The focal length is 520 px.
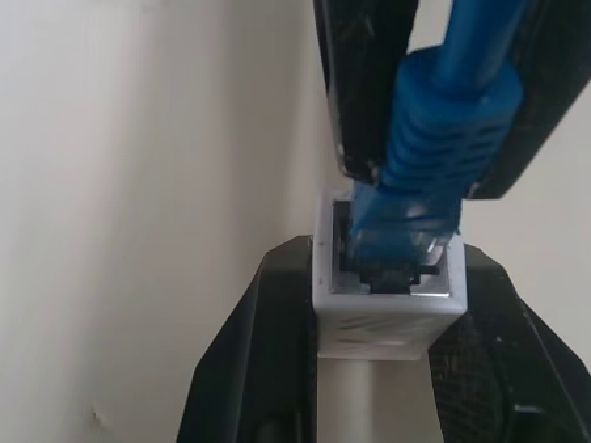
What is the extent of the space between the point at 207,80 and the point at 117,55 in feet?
0.074

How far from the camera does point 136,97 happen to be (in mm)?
121

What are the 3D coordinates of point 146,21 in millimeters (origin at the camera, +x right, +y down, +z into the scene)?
(-37, -50, 129)

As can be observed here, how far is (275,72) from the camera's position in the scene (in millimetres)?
124

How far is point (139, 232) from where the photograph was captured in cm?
10.9

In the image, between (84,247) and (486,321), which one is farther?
(84,247)

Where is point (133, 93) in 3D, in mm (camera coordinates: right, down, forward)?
(-37, -30, 121)

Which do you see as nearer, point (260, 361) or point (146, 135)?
point (260, 361)

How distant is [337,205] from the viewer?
73 millimetres

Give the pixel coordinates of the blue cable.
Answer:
(448, 138)

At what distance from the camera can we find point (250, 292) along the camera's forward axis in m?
0.075

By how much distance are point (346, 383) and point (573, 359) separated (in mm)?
43

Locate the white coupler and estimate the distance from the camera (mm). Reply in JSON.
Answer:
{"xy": [388, 306], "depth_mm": 70}

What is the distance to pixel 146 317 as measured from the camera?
0.102 meters

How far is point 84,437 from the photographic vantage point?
95mm

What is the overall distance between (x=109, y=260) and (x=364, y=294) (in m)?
0.059

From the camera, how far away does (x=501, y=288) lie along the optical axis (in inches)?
2.90
